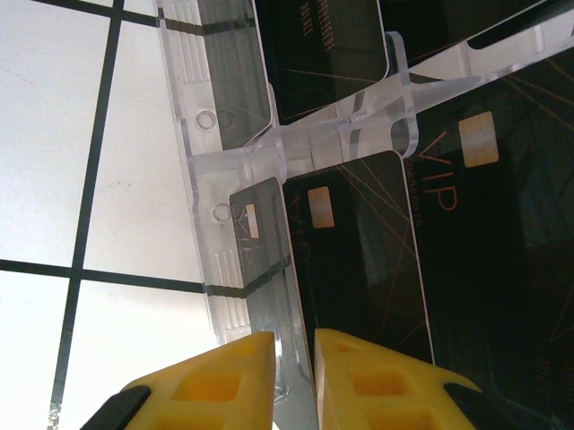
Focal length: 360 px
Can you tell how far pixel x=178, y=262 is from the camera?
5.4 inches
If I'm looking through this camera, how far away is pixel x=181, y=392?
2.5 inches
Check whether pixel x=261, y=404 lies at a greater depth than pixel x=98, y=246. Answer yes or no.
No
